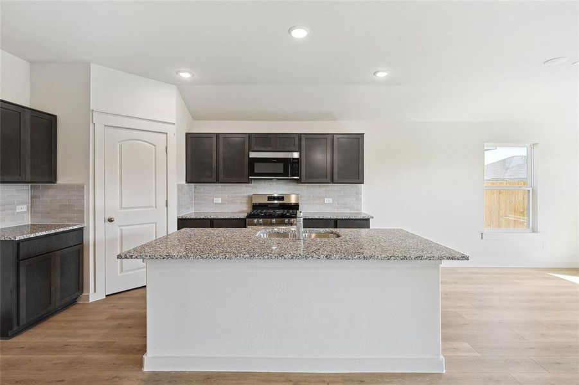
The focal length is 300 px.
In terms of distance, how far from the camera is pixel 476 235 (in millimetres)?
4906

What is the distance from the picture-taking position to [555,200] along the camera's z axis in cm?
489

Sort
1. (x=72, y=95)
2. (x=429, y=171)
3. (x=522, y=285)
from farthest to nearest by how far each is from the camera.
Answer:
(x=429, y=171) > (x=522, y=285) > (x=72, y=95)

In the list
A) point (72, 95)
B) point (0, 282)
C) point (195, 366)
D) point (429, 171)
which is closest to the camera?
point (195, 366)

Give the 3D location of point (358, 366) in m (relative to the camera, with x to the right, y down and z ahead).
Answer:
(0.48, 1.21, 2.08)

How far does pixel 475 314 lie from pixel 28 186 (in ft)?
16.3

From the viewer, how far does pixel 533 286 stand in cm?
390

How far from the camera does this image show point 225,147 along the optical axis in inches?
180

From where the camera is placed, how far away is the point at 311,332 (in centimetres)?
209

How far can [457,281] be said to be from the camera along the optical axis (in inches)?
162

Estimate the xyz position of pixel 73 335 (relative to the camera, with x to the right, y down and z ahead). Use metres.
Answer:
(-1.87, 1.24, 2.58)

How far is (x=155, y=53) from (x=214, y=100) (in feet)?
4.54

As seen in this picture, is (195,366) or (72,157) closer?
(195,366)

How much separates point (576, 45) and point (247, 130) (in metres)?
4.06

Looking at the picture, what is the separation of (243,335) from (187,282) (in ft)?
1.79

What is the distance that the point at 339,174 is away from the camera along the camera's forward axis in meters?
4.59

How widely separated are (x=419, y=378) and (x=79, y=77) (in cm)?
432

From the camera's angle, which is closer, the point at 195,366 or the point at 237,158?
the point at 195,366

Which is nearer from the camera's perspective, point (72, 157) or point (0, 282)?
point (0, 282)

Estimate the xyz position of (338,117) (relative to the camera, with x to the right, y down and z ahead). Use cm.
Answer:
(80, -122, 481)

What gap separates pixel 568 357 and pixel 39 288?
4491 mm

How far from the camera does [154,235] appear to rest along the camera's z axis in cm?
390

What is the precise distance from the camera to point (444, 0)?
2.21 m
